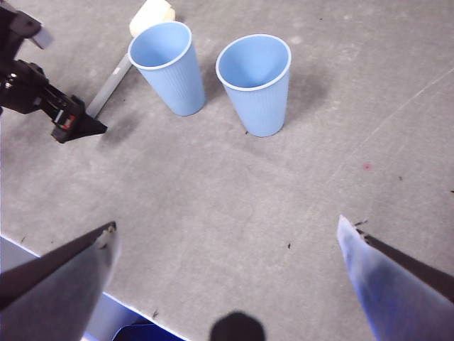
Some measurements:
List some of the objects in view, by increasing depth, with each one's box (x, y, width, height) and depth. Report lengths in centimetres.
1. light blue plastic cup: [216, 34, 76, 103]; 40.1 cm
2. light blue plastic cup: [128, 21, 77, 95]; 43.7 cm

